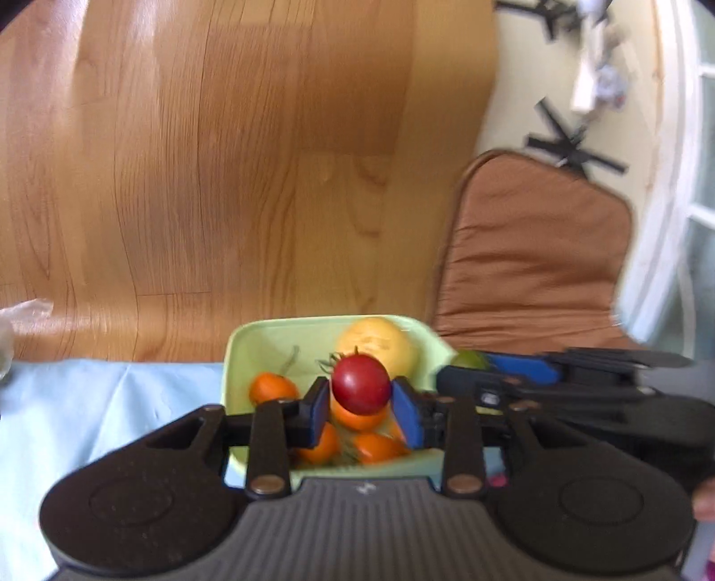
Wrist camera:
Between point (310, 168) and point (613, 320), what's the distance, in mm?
518 millimetres
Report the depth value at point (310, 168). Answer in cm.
27.8 centimetres
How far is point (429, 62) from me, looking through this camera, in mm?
236 millimetres
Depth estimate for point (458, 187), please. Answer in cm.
32.5 centimetres
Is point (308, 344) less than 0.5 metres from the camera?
yep
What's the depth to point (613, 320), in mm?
449 millimetres
